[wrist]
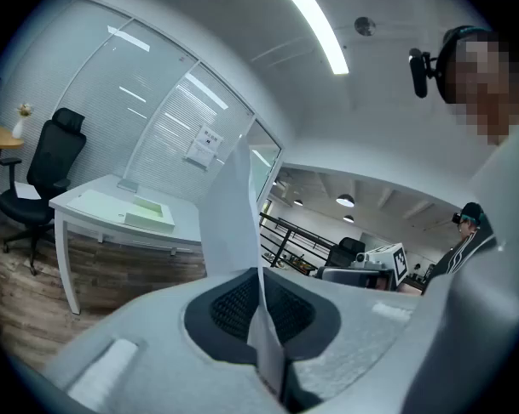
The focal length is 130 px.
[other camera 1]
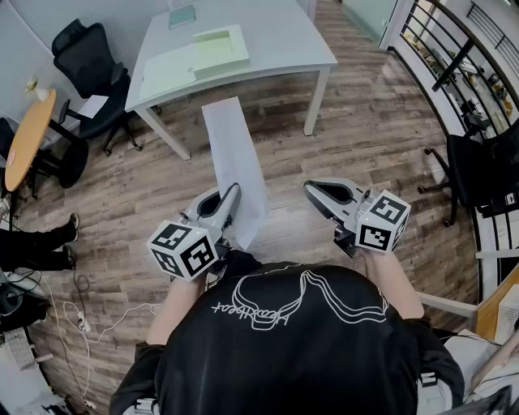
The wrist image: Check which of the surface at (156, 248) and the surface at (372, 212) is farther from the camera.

the surface at (372, 212)

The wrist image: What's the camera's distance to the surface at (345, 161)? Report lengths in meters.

about 1.92 m

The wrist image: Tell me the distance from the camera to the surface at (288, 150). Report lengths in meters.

about 2.65 m

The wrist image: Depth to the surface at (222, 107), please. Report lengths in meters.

about 1.48 m

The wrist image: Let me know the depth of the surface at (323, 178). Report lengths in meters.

about 4.51 m

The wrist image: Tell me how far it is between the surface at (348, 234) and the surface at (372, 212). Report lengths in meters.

about 1.45 m

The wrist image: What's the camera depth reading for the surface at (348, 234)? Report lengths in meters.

about 5.07 m

